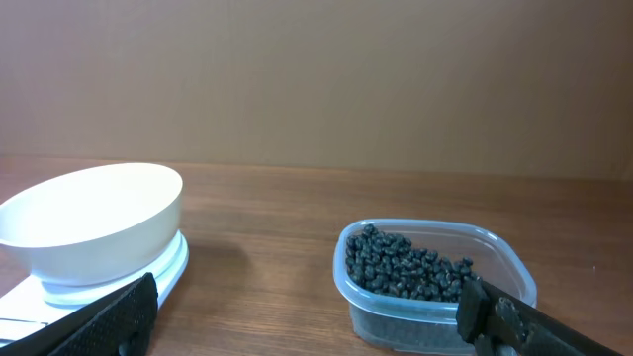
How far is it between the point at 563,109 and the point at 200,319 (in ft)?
2.103

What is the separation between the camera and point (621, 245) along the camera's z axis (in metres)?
0.413

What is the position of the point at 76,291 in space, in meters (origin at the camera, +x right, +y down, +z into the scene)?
(-0.216, 0.104, 0.290)

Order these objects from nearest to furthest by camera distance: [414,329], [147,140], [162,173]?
1. [414,329]
2. [162,173]
3. [147,140]

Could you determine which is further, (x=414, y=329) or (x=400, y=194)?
(x=400, y=194)

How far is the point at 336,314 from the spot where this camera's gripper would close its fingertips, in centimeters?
24.6

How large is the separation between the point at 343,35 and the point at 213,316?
0.459m

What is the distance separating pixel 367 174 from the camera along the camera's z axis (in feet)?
2.008

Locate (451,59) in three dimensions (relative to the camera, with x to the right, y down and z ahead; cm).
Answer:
(23.0, -19.5, 53.0)

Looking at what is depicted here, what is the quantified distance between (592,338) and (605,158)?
0.429m

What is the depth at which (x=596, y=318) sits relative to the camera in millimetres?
311

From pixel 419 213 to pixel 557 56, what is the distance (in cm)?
34.0

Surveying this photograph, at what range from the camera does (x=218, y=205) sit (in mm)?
511

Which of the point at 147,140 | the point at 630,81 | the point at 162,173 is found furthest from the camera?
the point at 147,140

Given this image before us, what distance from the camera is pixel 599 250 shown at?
405mm

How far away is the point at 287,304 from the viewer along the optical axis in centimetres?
33.1

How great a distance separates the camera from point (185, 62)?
58.3 centimetres

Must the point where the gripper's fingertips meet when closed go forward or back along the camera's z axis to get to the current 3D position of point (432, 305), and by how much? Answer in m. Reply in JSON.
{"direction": "forward", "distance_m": 0.140}

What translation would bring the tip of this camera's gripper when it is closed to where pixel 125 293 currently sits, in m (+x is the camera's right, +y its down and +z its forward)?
(-0.047, -0.006, -0.015)

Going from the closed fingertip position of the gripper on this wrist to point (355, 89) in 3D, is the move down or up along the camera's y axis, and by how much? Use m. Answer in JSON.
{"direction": "up", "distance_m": 0.191}

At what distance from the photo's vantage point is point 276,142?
63.0 centimetres

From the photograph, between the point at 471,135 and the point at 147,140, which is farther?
the point at 147,140

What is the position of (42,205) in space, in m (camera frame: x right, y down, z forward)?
(-0.293, 0.030, 0.343)

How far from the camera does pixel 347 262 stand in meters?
0.281

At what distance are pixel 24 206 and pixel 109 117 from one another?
0.374 metres

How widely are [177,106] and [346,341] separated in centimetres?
52.7

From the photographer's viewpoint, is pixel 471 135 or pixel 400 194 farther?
pixel 471 135
